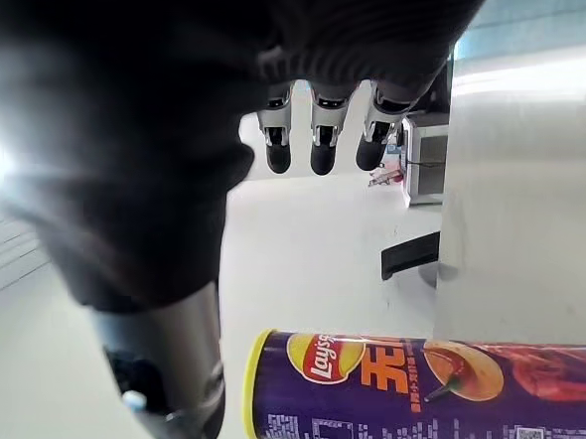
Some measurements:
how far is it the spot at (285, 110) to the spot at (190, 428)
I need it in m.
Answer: 0.145
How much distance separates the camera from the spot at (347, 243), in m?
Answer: 1.156
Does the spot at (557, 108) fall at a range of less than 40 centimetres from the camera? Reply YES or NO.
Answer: YES
